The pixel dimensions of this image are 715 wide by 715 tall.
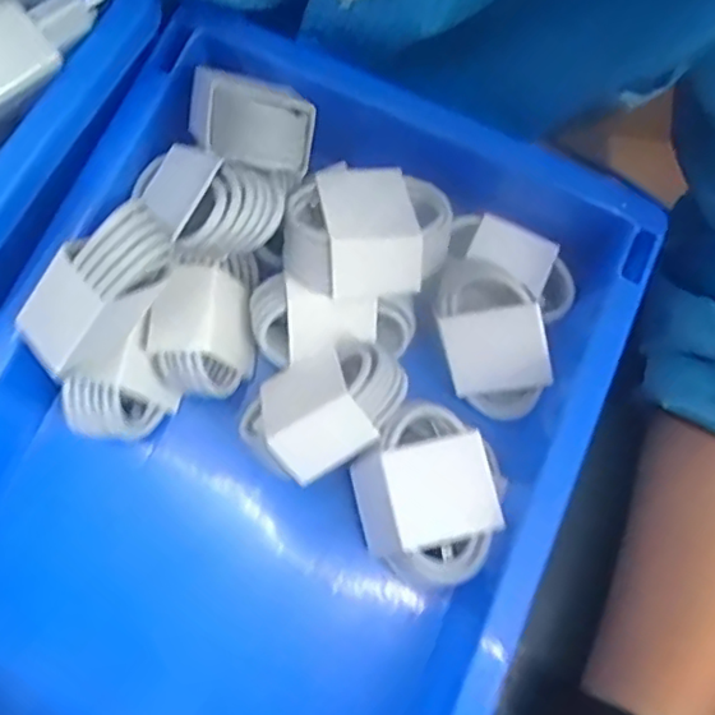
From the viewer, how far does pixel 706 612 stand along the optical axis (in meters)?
0.267

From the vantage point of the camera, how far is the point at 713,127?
0.858 feet

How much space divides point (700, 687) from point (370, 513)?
0.133 meters

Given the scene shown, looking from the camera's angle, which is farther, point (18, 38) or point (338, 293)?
point (338, 293)

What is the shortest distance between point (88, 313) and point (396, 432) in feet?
0.377

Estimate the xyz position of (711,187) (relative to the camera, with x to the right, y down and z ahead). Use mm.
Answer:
(136, -65, 275)

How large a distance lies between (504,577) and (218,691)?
0.434 ft

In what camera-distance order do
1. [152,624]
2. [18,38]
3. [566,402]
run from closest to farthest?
[18,38] < [566,402] < [152,624]

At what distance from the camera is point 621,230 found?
0.926 ft

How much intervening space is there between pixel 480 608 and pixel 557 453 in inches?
2.41

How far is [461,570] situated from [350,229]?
0.130 m

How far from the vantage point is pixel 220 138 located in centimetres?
25.5

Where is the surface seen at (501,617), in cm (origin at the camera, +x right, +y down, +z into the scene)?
(4.8, 8.8, 24.1)

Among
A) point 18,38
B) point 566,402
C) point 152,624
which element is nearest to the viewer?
point 18,38

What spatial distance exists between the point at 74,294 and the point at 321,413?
9.3 cm

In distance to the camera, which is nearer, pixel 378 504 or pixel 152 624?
pixel 378 504

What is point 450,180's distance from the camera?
1.020 ft

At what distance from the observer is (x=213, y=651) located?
0.301 meters

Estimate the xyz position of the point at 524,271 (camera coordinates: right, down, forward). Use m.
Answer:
(0.071, -0.037, 0.304)

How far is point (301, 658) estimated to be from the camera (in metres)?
0.301

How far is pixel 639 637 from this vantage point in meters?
0.272

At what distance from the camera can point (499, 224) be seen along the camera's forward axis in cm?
30.7
